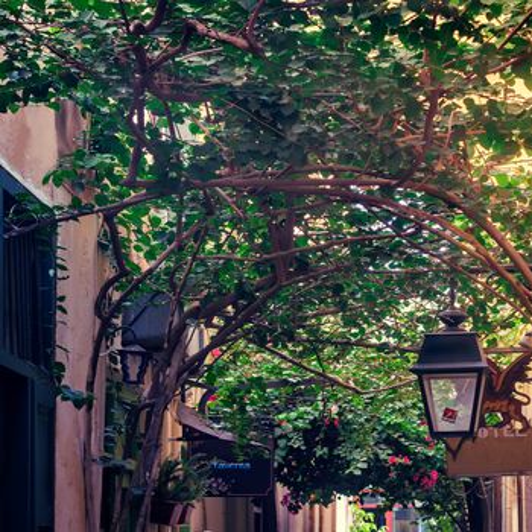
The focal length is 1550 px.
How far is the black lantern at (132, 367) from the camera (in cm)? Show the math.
Endpoints: (134, 345), (134, 385)
Real size ≈ 33.5 cm
Size in pixels = 385 - 345 = 40 px
Depth = focal length · real size / size in pixels = 1550 · 33.5 / 40 = 1298.1 cm
